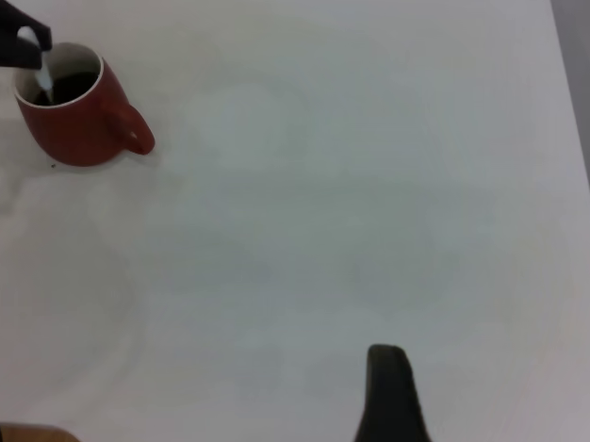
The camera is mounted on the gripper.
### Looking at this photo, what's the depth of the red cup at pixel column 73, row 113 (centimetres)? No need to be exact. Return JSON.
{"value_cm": 51}

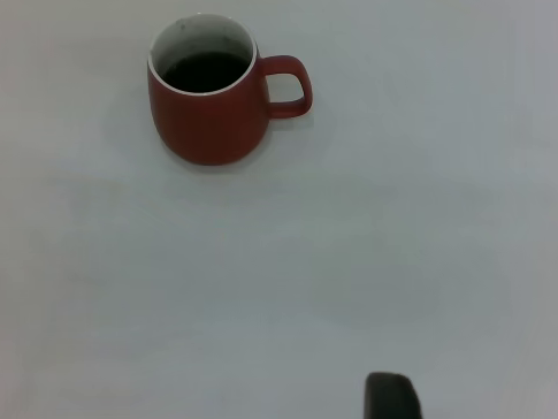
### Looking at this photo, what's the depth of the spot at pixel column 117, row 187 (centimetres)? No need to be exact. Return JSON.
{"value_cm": 56}

